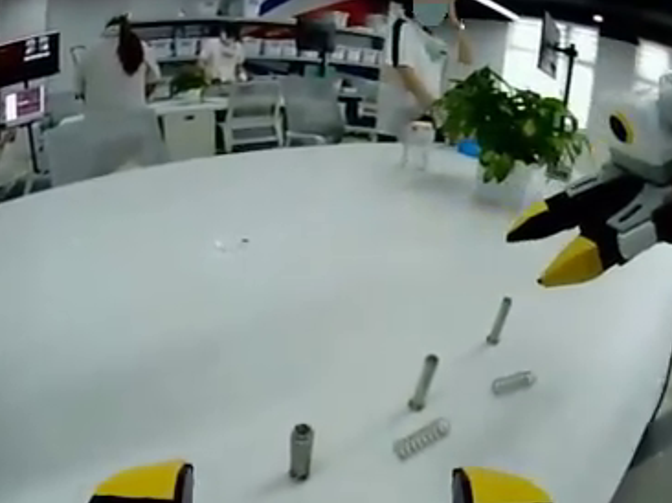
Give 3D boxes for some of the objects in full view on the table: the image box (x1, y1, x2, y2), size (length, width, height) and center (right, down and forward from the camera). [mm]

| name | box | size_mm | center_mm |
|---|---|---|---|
| metal cylinder | [288, 424, 314, 481] | [14, 12, 54] | [-25, 144, 244] |

